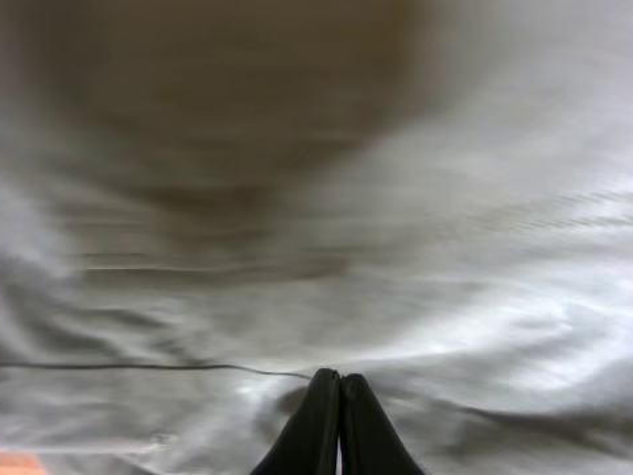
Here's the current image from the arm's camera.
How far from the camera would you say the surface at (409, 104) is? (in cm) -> 10
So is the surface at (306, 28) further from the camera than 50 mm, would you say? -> yes
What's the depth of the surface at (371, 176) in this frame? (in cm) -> 11
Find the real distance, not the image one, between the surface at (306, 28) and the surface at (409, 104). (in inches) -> 1
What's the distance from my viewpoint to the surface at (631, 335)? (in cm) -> 15
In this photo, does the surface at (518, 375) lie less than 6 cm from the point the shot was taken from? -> no
